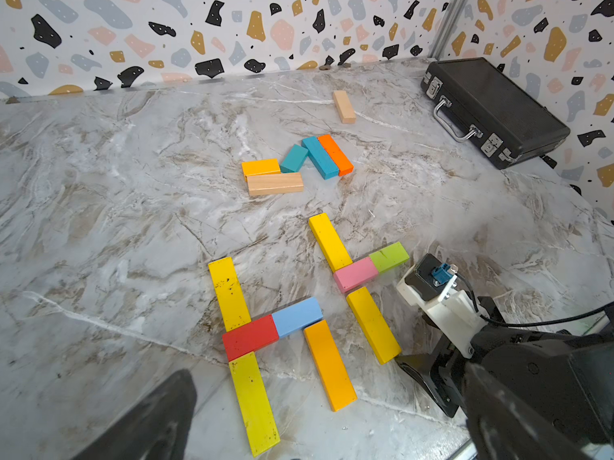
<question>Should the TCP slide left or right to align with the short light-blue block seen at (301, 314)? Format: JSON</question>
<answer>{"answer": "left"}</answer>
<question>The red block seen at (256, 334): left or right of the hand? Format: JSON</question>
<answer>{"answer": "left"}</answer>
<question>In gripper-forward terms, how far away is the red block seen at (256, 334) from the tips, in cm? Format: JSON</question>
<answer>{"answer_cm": 17.1}</answer>
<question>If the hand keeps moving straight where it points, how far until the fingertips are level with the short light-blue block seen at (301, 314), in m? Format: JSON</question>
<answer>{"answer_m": 0.197}</answer>
